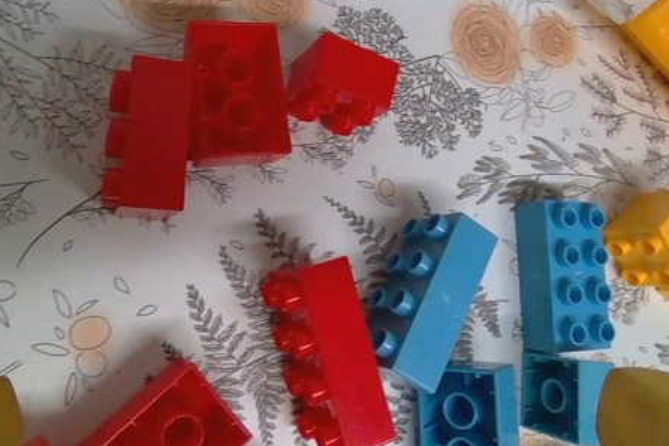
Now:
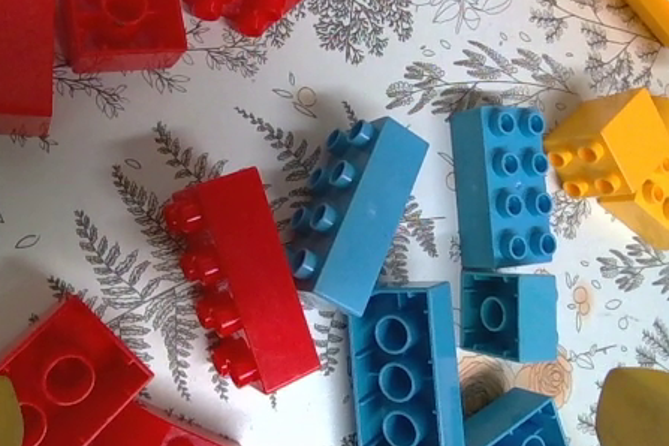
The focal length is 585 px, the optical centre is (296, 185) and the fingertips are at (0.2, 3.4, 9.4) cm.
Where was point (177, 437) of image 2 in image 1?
out of view
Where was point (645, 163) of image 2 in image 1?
out of view
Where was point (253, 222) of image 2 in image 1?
[344, 305]
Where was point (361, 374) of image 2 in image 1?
out of view
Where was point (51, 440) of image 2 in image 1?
out of view
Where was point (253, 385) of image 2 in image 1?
out of view
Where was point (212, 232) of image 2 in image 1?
[308, 312]
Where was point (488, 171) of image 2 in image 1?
[551, 261]
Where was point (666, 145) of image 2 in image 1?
out of view
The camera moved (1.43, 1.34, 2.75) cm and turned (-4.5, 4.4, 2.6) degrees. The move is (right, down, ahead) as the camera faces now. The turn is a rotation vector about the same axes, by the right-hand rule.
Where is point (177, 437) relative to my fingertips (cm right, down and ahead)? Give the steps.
In image 1: out of view, so can't triangulate
Estimated depth ≈ 16.6 cm
Right of the camera = (x − centre x) × depth ÷ focal length = (177 − 296) × 16.6 ÷ 585 = -3.4 cm
Down from the camera = (y − centre y) × depth ÷ focal length = (437 − 185) × 16.6 ÷ 585 = 7.2 cm
From the fingertips = (right, down, depth) − fingertips = (-3.4, 7.2, 16.6) − (0.2, 3.4, 9.4) = (-3.6, 3.8, 7.2) cm
Between the fingers? no
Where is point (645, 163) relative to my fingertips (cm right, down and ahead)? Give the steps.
In image 1: out of view, so can't triangulate
Estimated depth ≈ 24.8 cm
Right of the camera ≈ 15.0 cm
Down from the camera ≈ -0.9 cm
From the fingertips = (right, down, depth) − fingertips = (15.0, -0.9, 24.8) − (0.2, 3.4, 9.4) = (14.8, -4.3, 15.4) cm
Between the fingers? no
